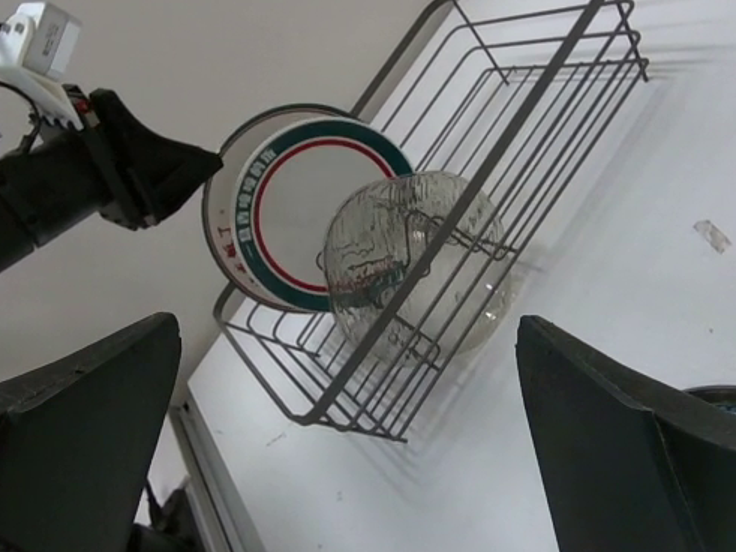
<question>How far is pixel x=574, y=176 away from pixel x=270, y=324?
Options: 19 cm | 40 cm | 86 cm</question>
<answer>40 cm</answer>
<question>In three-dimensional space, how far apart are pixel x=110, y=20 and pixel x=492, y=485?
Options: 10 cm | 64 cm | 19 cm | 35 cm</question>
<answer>64 cm</answer>
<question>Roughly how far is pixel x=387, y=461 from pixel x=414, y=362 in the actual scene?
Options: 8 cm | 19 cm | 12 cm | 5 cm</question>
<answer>8 cm</answer>
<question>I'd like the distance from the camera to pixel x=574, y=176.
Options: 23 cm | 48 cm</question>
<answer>48 cm</answer>
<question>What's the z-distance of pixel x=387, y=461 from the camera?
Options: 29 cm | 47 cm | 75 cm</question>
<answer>47 cm</answer>
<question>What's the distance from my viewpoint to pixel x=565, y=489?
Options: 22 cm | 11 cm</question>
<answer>11 cm</answer>
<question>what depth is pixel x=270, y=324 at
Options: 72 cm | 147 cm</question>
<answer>72 cm</answer>
